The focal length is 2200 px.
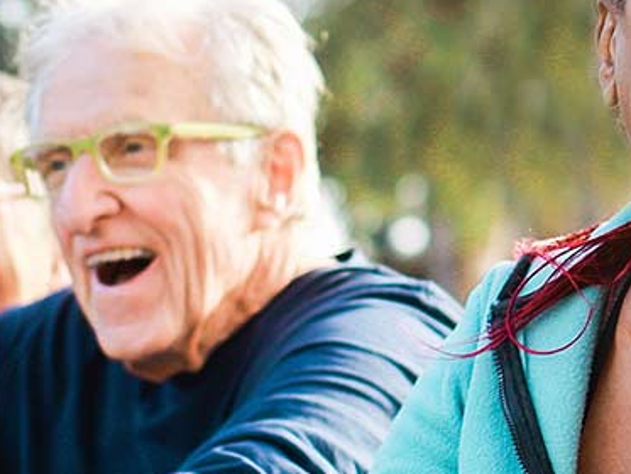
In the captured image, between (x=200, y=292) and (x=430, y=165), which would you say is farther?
(x=430, y=165)

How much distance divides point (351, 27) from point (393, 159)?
134 centimetres

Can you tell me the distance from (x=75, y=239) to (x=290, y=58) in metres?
0.40

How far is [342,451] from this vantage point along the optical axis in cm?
240

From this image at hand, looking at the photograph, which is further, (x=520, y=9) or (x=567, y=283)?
(x=520, y=9)

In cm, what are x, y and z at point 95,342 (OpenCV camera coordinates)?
(-30, 14, 293)

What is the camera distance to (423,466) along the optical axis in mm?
1941

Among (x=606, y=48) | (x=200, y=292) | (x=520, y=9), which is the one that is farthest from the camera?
(x=520, y=9)

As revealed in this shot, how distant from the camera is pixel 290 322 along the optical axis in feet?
9.02

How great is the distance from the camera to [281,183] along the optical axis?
3.00 meters

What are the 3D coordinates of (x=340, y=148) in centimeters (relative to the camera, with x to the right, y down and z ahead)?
(22, -85, 2131)

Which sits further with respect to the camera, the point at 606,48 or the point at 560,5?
the point at 560,5

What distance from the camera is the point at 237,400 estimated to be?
2.73 meters

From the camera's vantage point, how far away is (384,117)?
67.3ft

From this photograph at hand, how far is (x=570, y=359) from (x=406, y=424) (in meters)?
0.20

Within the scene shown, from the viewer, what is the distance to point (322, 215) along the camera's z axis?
10.3 feet

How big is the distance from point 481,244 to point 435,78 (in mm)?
3894

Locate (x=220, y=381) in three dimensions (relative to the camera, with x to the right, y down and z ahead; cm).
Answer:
(-12, 19, 282)

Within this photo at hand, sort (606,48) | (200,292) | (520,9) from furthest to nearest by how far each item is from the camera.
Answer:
1. (520,9)
2. (200,292)
3. (606,48)

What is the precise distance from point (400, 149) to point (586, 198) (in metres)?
2.13

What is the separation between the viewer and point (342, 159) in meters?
21.3

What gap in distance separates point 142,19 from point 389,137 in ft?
57.9

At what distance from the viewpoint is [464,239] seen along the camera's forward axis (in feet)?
75.7
